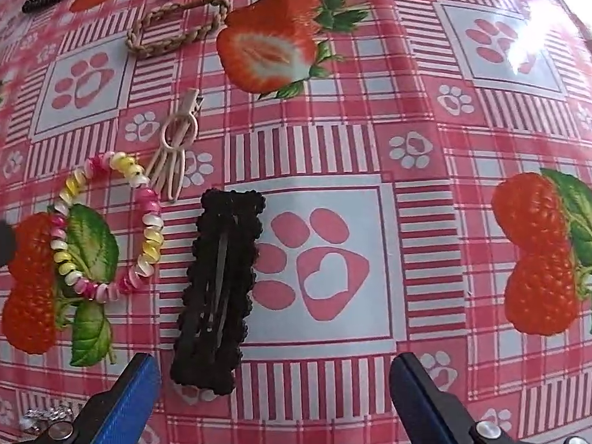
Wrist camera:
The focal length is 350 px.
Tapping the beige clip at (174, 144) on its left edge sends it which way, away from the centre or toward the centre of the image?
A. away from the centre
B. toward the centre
B. toward the centre
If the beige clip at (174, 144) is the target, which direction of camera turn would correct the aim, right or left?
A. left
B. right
A. left
